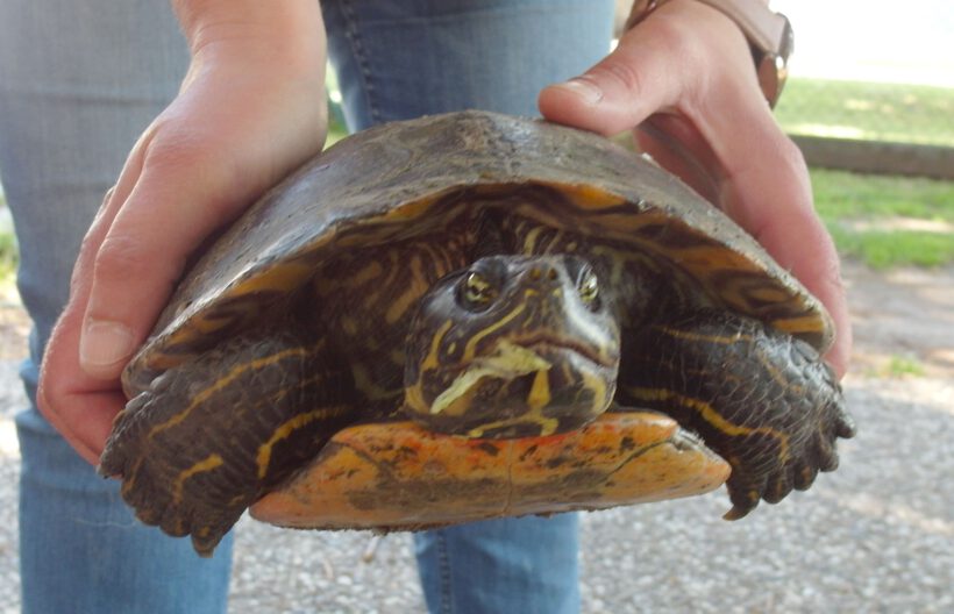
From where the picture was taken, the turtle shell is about 48 centimetres away.
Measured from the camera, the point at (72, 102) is 59 centimetres away.
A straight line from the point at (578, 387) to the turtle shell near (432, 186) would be 8 centimetres long.
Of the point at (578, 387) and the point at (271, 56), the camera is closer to the point at (578, 387).
